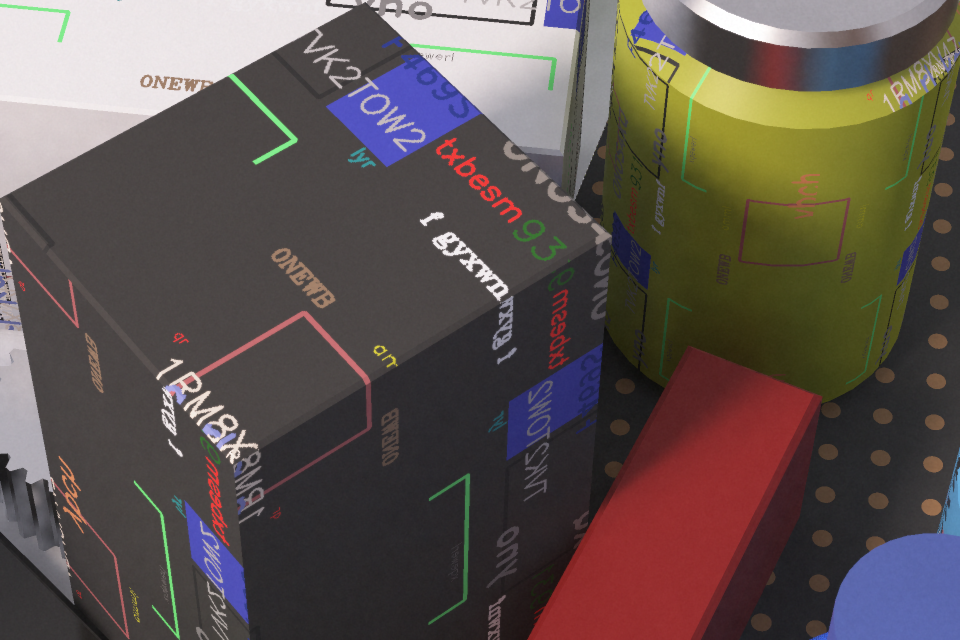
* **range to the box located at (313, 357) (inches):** 16
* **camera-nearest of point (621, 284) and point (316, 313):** point (316, 313)
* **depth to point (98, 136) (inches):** 20
